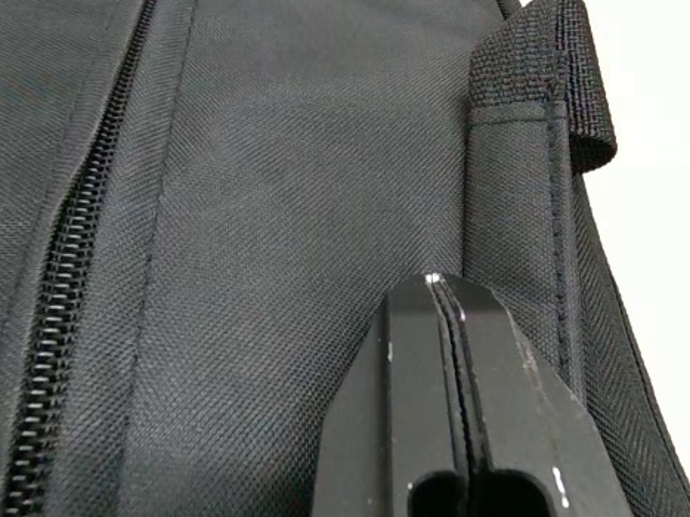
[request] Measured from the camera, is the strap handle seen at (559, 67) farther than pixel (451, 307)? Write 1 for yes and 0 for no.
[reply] 1
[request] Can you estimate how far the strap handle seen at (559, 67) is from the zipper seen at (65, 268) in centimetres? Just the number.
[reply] 9.5
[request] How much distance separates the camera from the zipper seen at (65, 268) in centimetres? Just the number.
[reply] 8.9
